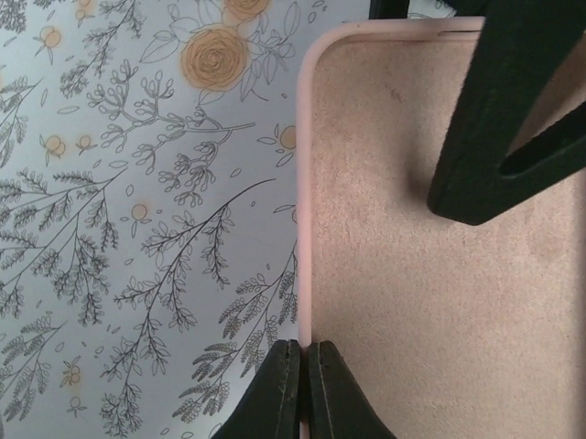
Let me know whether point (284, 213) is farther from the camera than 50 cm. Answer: no
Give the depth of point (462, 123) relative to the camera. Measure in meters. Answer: 0.070 m
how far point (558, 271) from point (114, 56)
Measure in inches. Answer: 9.6 in
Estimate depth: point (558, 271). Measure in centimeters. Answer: 9.8 cm
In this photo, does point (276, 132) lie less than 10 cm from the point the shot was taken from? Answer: no
